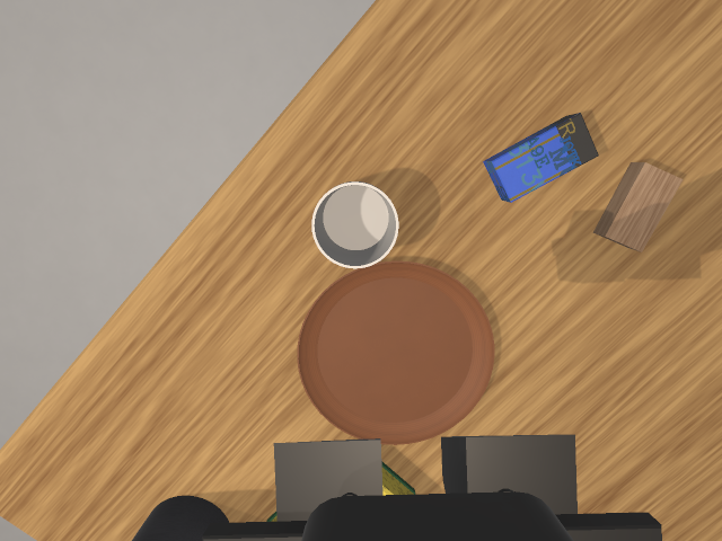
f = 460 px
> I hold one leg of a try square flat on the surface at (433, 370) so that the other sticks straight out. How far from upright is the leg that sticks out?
0°.
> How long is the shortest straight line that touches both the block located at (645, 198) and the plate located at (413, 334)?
88 millimeters.
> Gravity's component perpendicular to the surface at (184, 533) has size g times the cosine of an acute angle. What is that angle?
87°.
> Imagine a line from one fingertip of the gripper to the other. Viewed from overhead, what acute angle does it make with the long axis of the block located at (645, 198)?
65°.
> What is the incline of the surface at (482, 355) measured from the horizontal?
30°.
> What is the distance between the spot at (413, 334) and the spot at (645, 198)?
169 millimeters.
